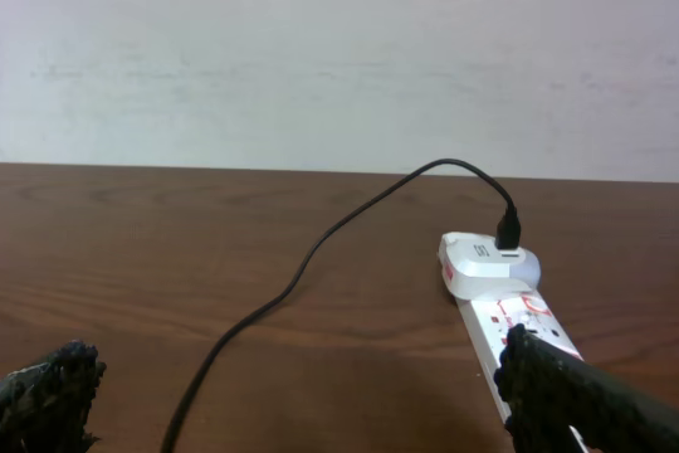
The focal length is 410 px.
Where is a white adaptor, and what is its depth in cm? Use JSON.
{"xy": [489, 276], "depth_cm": 31.3}
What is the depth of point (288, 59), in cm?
54.6
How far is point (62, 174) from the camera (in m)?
0.640
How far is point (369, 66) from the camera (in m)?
0.540
